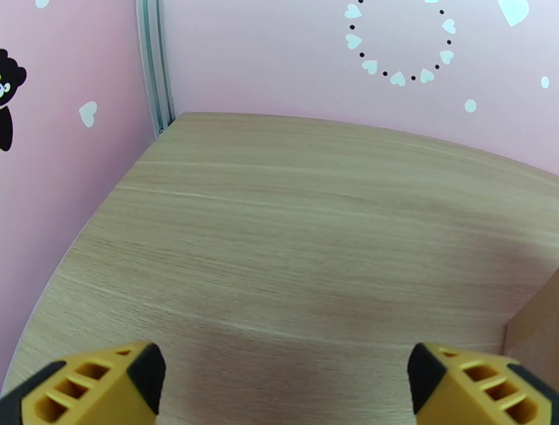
Question: What's the camera depth reading for the spot at pixel [302, 125]? Don't use digits.
Answer: Forty-one centimetres

Question: The spot at pixel [181, 15] is less than 70 centimetres from camera, true? Reply YES or NO.
Answer: YES

Question: which one closer to camera, the spot at pixel [291, 68] or the spot at pixel [270, 261]?
Answer: The spot at pixel [270, 261]

Question: Find the depth of the spot at pixel [191, 355]. Don't use digits.
Answer: Seventeen centimetres

